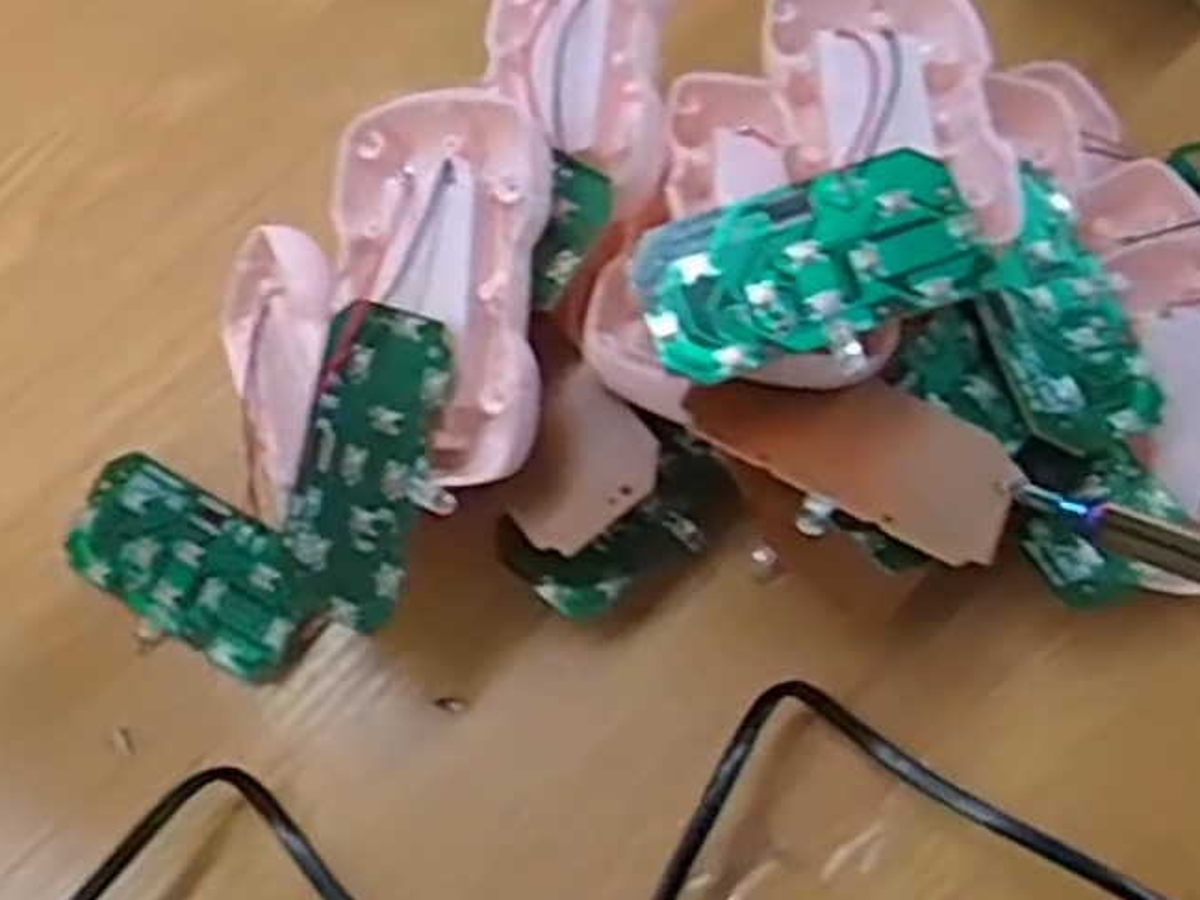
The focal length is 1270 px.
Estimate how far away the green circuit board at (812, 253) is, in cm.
27.8
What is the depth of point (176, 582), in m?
0.344
